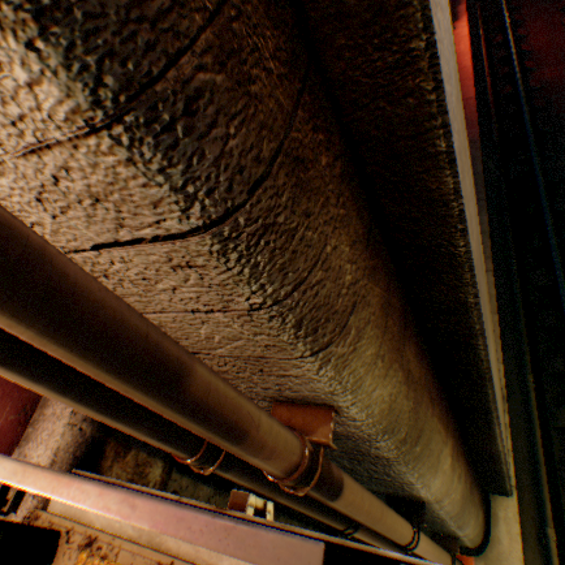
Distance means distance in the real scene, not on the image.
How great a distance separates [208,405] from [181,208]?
0.66 metres

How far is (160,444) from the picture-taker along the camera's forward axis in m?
1.98

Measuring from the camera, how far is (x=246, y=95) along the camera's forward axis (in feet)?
3.29

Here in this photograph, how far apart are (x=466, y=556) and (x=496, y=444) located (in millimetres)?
3070

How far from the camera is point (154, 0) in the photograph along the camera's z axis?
29.4 inches

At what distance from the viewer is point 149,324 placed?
3.71 ft

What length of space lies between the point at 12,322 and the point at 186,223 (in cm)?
45

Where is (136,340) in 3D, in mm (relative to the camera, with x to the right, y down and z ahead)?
(-379, 145, 1063)

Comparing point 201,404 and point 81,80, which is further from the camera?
point 201,404

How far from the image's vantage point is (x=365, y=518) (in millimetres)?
2847

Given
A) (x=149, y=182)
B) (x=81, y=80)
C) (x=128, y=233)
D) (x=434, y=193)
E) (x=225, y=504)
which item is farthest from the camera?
(x=225, y=504)

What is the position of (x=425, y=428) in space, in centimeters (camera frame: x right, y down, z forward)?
(95, 97, 300)

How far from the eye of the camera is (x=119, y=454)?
344 centimetres

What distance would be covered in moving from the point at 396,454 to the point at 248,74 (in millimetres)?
2585

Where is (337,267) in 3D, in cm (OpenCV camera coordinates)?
(20, -6, 157)

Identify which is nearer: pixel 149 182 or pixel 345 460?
pixel 149 182

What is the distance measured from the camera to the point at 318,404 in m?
2.19

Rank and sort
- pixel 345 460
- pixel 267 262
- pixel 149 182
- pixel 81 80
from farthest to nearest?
pixel 345 460
pixel 267 262
pixel 149 182
pixel 81 80

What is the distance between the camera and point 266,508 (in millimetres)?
2886

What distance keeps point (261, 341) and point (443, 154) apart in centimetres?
104

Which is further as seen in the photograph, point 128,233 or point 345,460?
point 345,460

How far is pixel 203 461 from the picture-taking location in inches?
86.7

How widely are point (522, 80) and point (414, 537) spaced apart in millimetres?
14351
